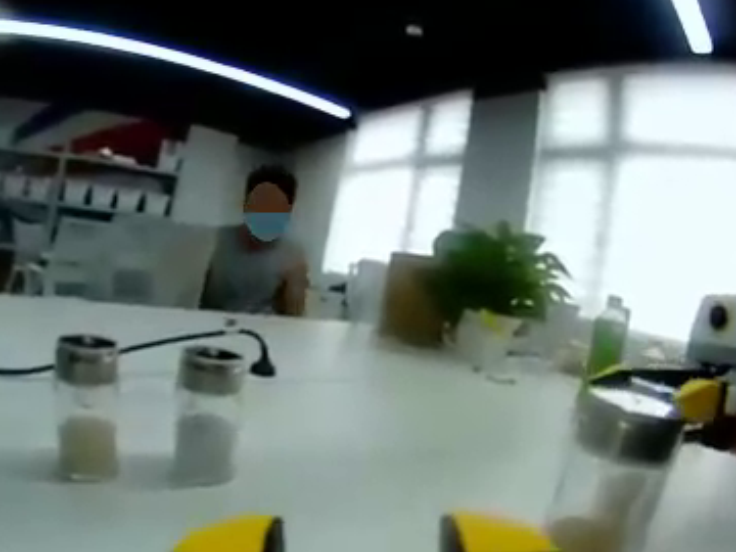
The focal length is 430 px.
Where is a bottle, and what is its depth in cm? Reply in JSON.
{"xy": [610, 330], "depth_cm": 66.6}
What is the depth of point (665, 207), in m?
2.01
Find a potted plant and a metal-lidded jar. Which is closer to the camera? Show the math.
Potted plant: pixel (491, 283), depth ~ 105.5 cm
Metal-lidded jar: pixel (82, 356), depth ~ 22.2 cm
Depths: 22.2 < 105.5
Closer: metal-lidded jar
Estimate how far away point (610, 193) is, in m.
2.29
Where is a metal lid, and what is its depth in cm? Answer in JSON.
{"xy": [211, 371], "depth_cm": 27.1}
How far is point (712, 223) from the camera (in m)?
1.77
